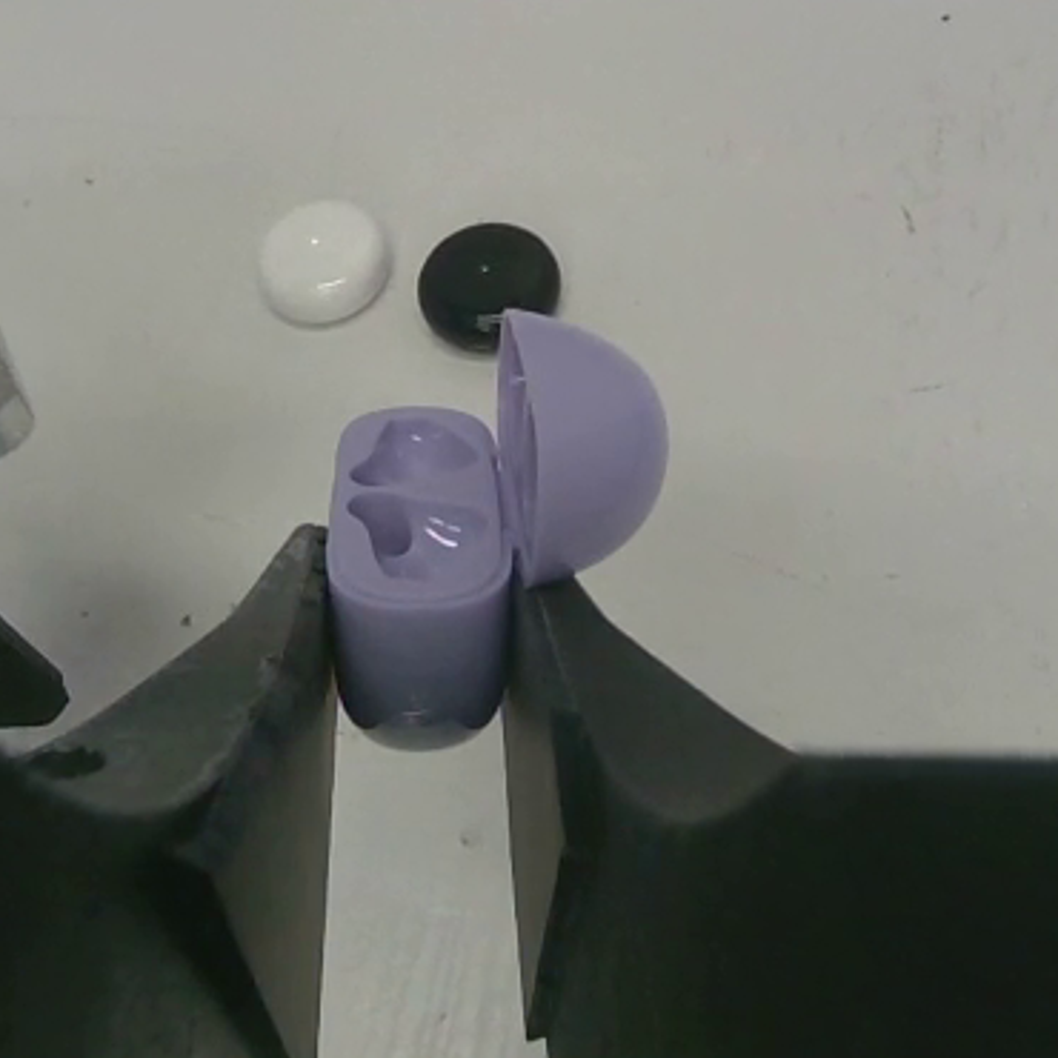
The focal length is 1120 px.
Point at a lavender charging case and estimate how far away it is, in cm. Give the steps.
Location: (441, 516)
Opposite edges: (338, 676), (599, 340)
Apparent size = sqrt((599 - 338)^2 + (676 - 340)^2) = 425 px
Physical size ≈ 4.6 cm
Distance from the camera = focal length * physical size / apparent size = 1120 * 4.6 / 425 = 12.1 cm
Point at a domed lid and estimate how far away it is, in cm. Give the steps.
Location: (581, 421)
Opposite edges: (583, 330), (583, 570)
Apparent size = 570 - 330 = 240 px
Physical size ≈ 2.7 cm
Distance from the camera = focal length * physical size / apparent size = 1120 * 2.7 / 240 = 12.6 cm
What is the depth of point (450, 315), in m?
0.376
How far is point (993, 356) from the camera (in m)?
0.349
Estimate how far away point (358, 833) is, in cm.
30.9
